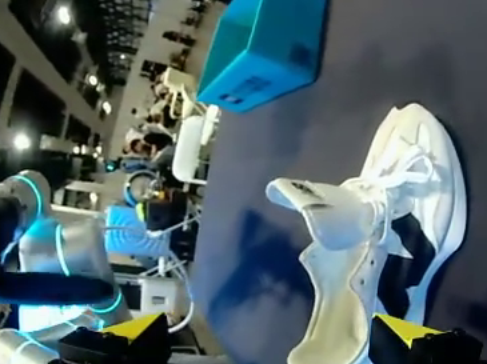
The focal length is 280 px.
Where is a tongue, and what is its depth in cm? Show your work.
Position in the image: (339, 220)
Edges: (293, 180), (364, 241)
Apparent size = √((364 − 293)² + (241 − 180)²) = 94 px
Real size ≈ 6.7 cm
Distance from the camera = focal length × real size ÷ apparent size = 280 × 6.7 ÷ 94 = 20.0 cm
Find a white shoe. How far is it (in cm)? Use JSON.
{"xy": [366, 222], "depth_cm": 19.7}
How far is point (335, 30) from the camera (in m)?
0.43
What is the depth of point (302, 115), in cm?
49.9
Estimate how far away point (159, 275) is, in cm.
414.9
